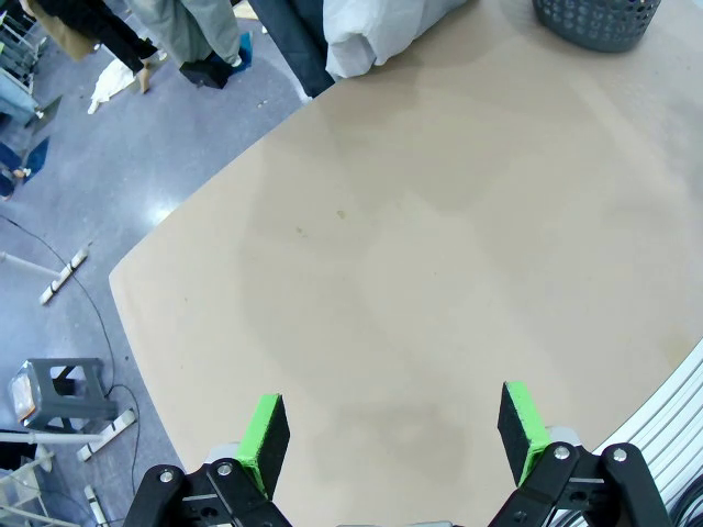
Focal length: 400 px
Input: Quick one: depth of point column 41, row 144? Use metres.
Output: 2.354
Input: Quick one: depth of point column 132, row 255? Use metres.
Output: 0.565
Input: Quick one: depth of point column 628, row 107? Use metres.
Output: 0.413
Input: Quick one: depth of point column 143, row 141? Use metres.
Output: 1.926
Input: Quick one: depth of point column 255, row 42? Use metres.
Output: 1.899
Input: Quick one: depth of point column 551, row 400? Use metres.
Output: 0.362
